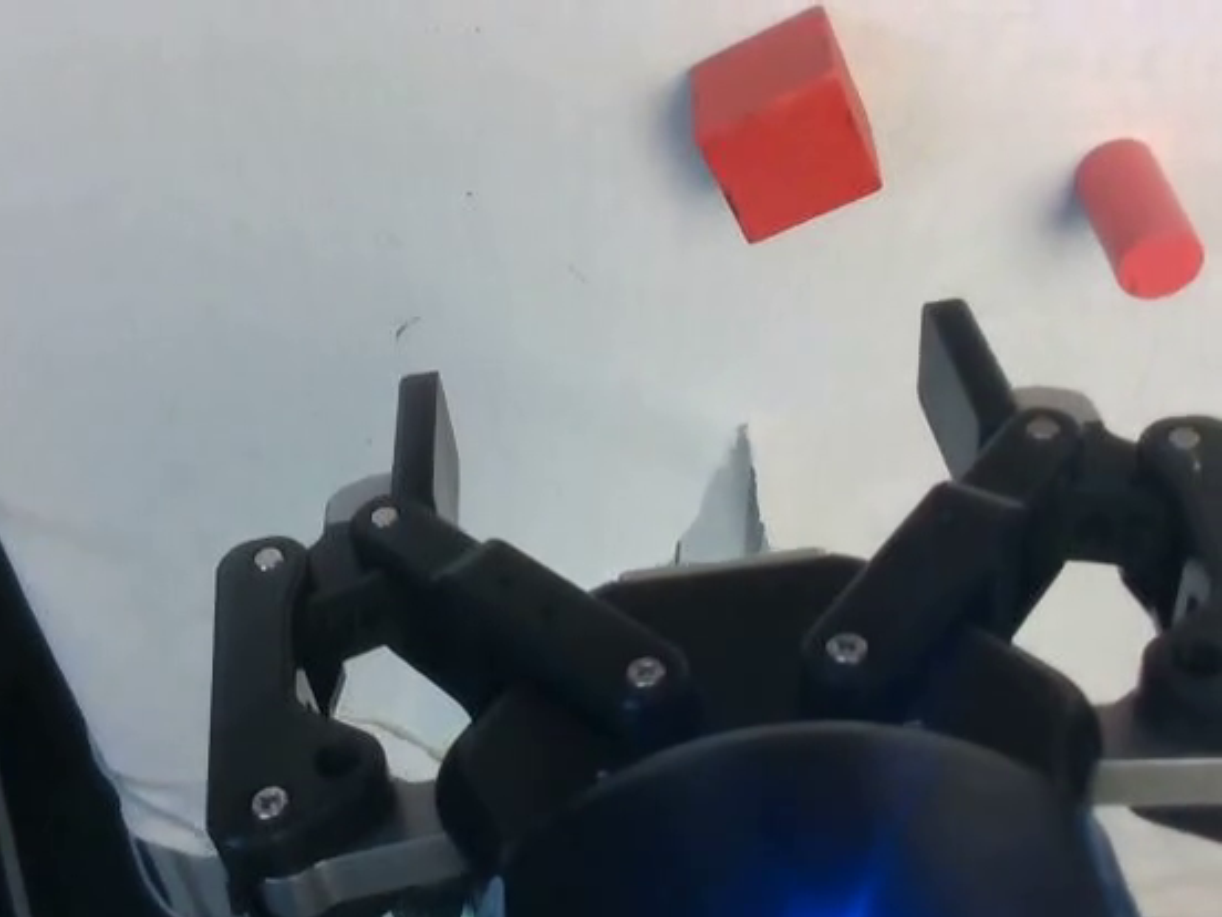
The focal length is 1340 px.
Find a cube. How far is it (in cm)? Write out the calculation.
Position in the image: (784, 151)
Edge pixels: (744, 41), (818, 216)
Apparent size = √((818 - 744)² + (216 - 41)²) = 190 px
Physical size ≈ 6.6 cm
Distance from the camera = focal length × physical size / apparent size = 1340 × 6.6 / 190 = 46.5 cm
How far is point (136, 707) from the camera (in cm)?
79.2
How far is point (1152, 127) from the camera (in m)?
0.49
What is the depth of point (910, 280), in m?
0.54
